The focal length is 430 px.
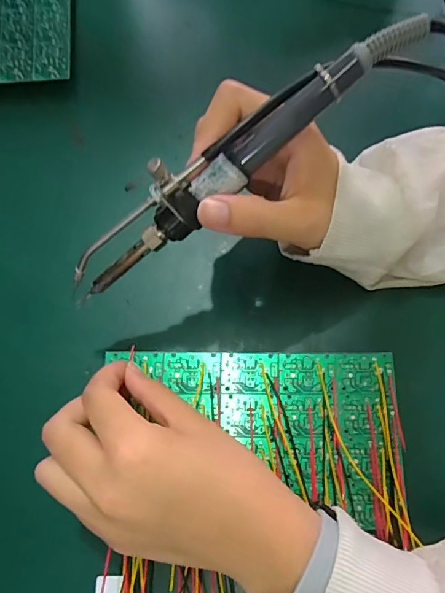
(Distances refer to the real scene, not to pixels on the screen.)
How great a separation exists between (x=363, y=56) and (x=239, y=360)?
16.1cm

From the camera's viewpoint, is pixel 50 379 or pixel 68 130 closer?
pixel 50 379

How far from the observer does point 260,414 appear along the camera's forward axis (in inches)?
9.53

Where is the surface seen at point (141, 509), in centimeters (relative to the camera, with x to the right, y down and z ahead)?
(-3.4, 9.1, 16.7)

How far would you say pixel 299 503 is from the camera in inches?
7.29

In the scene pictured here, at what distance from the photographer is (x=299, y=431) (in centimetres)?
23.6

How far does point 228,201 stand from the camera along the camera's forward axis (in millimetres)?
219

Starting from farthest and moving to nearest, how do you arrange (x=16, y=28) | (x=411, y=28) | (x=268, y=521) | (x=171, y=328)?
(x=16, y=28) > (x=171, y=328) > (x=411, y=28) > (x=268, y=521)

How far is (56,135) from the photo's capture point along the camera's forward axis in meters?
0.354

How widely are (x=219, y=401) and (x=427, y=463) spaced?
0.137 m

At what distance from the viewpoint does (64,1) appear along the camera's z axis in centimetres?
39.6

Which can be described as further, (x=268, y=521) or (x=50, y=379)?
(x=50, y=379)

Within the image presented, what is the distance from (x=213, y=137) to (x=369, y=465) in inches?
7.56

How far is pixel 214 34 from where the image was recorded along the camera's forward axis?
393 millimetres

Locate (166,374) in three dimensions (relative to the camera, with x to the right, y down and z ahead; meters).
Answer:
(-0.033, 0.051, 0.255)

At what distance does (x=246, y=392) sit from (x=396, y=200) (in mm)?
142

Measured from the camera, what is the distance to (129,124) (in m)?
0.359

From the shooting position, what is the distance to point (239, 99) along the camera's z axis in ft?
0.722

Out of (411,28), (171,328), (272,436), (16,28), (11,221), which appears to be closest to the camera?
(411,28)

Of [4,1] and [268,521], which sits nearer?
[268,521]

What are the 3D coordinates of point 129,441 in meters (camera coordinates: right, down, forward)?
(-0.039, 0.064, 0.175)

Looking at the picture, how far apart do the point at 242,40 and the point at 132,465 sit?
0.355 m

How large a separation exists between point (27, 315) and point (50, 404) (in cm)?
7.1
